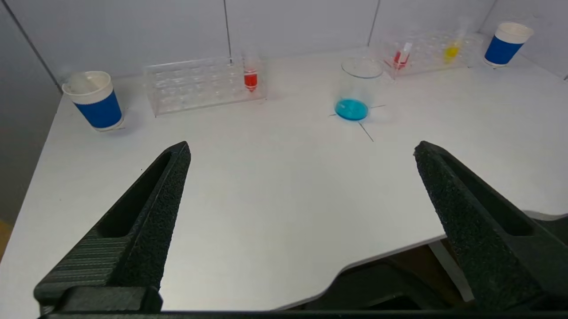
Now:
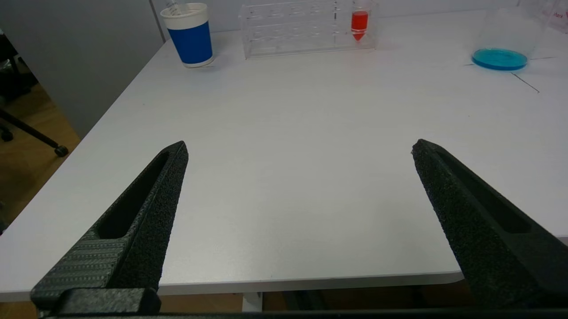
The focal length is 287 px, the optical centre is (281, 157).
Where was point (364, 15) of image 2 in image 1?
[254, 75]
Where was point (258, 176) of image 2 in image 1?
[189, 246]
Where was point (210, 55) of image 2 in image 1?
[120, 116]
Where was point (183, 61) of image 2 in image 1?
[94, 126]
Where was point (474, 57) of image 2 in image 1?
[335, 109]
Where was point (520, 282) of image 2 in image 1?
on the gripper
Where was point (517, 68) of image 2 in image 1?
[362, 118]
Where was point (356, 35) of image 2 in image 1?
[249, 90]
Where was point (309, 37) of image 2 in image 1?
[210, 91]
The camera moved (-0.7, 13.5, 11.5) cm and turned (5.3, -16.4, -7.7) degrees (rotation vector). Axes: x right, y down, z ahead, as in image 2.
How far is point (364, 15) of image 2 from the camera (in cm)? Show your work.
Match in image 1: (254, 75)
Lens distortion: small
With the camera's turn undone = (254, 75) rotated by (-5.3, 16.4, 7.7) degrees = (346, 105)
Parallax in y = 105 − 15 = 90 px
Pixels from centre = 105 − 157 = -52 px
Depth = (focal length × move down − pixels from centre × move ahead) / parallax = (287 × 13.5 − (-52) × 11.5) / 90 = (3874.5 − (-598)) / 90 = 4472.5 / 90 = 49.7 cm
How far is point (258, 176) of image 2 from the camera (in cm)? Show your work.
Match in image 1: (189, 246)
Lens distortion: small
With the camera's turn undone = (189, 246) rotated by (-5.3, 16.4, 7.7) degrees = (260, 263)
Parallax in y = 263 − 176 = 87 px
Pixels from centre = 263 − 157 = 106 px
Depth = (focal length × move down − pixels from centre × move ahead) / parallax = (287 × 13.5 − 106 × 11.5) / 87 = (3874.5 − 1219) / 87 = 2655.5 / 87 = 30.5 cm
